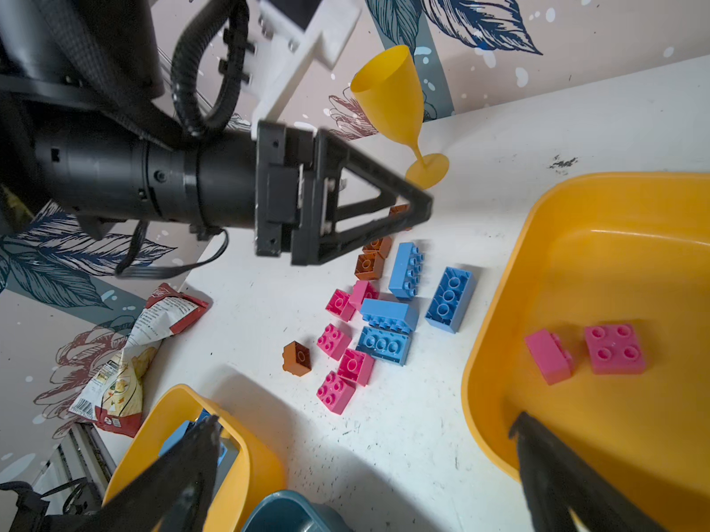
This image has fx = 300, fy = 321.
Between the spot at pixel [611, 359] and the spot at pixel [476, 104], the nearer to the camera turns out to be the spot at pixel [611, 359].
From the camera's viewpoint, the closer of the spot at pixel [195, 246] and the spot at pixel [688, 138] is the spot at pixel [688, 138].
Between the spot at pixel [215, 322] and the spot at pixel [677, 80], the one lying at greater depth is the spot at pixel [215, 322].
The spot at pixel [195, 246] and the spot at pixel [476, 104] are 76.3 centimetres apart.
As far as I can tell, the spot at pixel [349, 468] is 31.3 centimetres from the camera.
